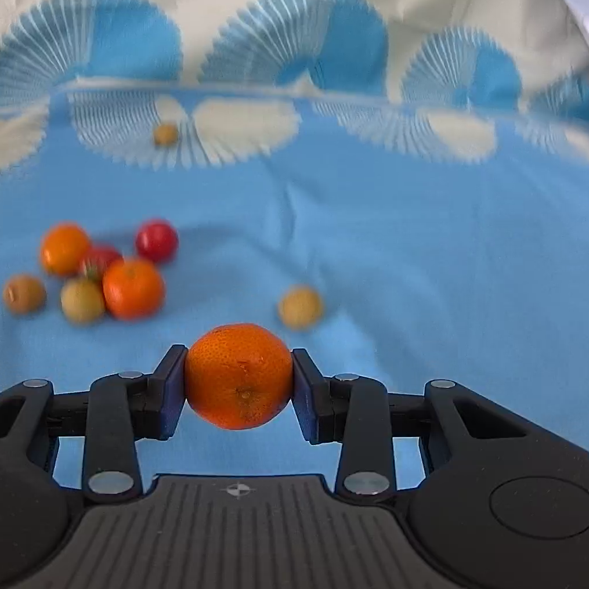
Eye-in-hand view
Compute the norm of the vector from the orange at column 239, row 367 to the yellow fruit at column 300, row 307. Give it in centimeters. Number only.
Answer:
13.4
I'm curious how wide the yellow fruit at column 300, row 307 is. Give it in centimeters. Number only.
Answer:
2.7
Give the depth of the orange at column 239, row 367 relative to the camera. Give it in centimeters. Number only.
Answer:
11.9
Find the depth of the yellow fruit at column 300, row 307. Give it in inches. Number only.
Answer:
9.7
